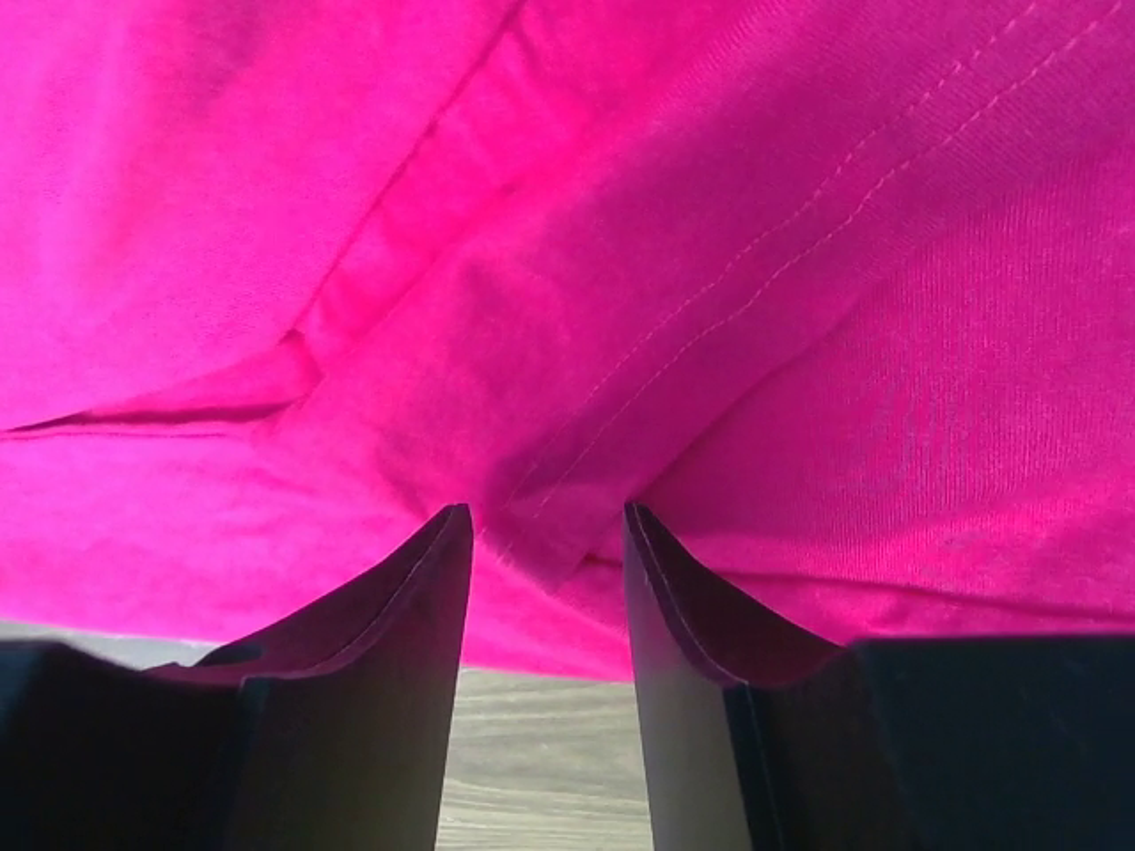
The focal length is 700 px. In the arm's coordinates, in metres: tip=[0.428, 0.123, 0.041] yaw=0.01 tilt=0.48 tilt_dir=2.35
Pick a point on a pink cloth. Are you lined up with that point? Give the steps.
Pink cloth: pixel (774, 273)
Going straight down, the gripper lands at: (554, 504)
Error right in the picture ≈ 0.040 m
Error up in the picture ≈ 0.055 m
Picture right, in the arm's axes = (cos(yaw), sin(yaw)) = (cos(0.01), sin(0.01)) = (1.000, 0.010)
Picture up, in the arm's axes = (-sin(yaw), cos(yaw)) = (-0.010, 1.000)
Move = error right × picture right + error up × picture up = 0.040 × (1.000, 0.010) + 0.055 × (-0.010, 1.000) = (0.039, 0.055) m
New position = tip + move = (0.428, 0.123) + (0.039, 0.055) = (0.467, 0.178) m
Distance to move = √(0.039² + 0.055²) = 0.067 m
Lined up (within 0.02 m)? 0.067 ≥ 0.02, so no
